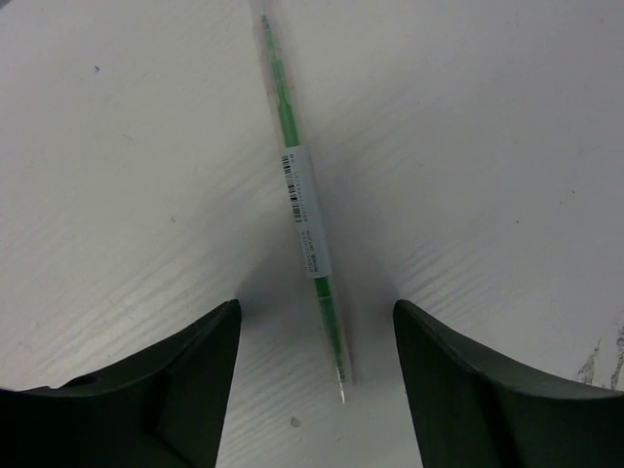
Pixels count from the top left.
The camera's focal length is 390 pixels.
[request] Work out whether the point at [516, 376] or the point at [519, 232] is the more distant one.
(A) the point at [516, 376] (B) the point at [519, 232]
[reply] B
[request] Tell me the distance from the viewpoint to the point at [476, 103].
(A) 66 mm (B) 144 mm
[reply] B
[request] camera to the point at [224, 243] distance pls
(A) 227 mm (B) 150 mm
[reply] B
